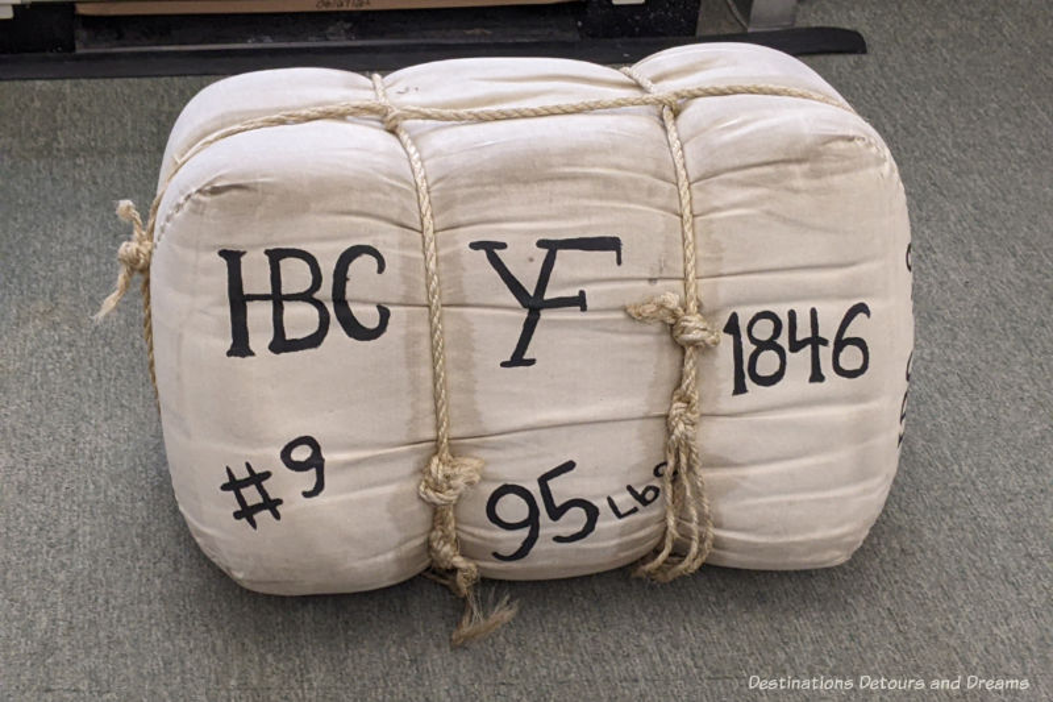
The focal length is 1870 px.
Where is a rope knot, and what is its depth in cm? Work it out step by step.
Position in the image: (129, 257)
Edges: (100, 319), (134, 206)
Size in pixels = sqrt((134 - 100)^2 + (319 - 206)^2) = 118 px
Actual size: about 9.9 cm
Distance from the camera = focal length * actual size / size in pixels = 1870 * 9.9 / 118 = 156.9 cm
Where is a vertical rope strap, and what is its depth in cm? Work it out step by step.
Position in the image: (442, 461)
Edges: (375, 74), (470, 639)
Size in pixels = sqrt((470 - 375)^2 + (639 - 74)^2) = 573 px
Actual size: about 47.4 cm
Distance from the camera = focal length * actual size / size in pixels = 1870 * 47.4 / 573 = 154.7 cm
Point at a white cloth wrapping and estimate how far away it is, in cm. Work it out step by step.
Position in the image: (589, 360)
Edges: (157, 339), (910, 297)
Size in pixels = sqrt((910 - 157)^2 + (339 - 297)^2) = 754 px
Actual size: about 62.2 cm
Distance from the camera = focal length * actual size / size in pixels = 1870 * 62.2 / 754 = 154.3 cm
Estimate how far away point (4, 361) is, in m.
1.861
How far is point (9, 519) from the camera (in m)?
1.689
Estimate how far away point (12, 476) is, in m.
1.733
